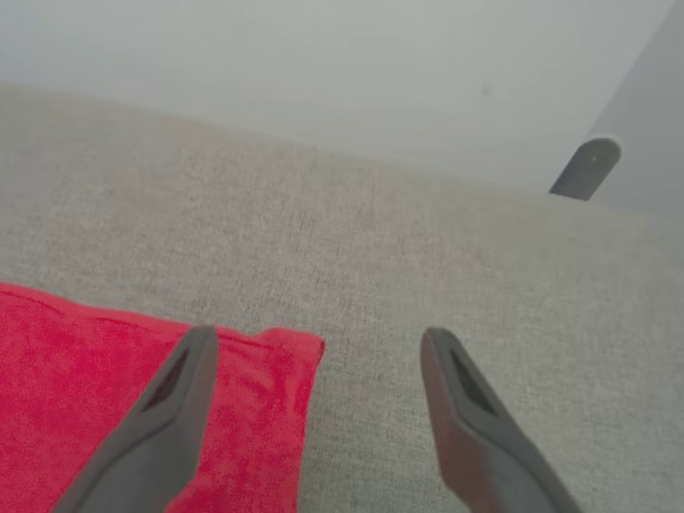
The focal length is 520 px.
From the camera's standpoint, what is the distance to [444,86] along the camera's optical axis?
451 mm

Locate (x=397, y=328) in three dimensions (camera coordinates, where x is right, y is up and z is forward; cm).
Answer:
(2.5, -3.2, 22.8)

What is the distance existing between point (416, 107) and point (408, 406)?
1.088ft

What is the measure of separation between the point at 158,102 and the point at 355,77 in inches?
7.78

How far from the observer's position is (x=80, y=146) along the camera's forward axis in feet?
0.88

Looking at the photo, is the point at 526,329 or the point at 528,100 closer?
the point at 526,329

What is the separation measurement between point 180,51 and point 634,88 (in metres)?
0.40

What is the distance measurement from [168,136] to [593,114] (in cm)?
36.7

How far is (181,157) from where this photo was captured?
27.8cm

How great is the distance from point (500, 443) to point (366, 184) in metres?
0.23

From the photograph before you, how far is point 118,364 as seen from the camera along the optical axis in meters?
0.19

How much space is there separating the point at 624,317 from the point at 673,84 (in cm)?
27.7

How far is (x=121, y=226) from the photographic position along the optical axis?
0.23 metres

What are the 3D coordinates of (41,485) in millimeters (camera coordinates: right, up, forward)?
(-97, -74, 159)

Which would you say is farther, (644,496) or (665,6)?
(665,6)

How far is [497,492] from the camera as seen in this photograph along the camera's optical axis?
72mm

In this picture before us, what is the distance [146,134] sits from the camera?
0.29 m

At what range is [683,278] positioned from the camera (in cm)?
29.6

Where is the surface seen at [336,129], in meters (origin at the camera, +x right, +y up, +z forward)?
(-0.005, 0.125, 0.497)

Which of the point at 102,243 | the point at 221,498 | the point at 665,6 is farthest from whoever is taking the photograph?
the point at 665,6

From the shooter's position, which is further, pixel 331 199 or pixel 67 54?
pixel 67 54

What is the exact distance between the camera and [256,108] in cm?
48.9

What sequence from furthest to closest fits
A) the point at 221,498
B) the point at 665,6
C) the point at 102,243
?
the point at 665,6, the point at 102,243, the point at 221,498
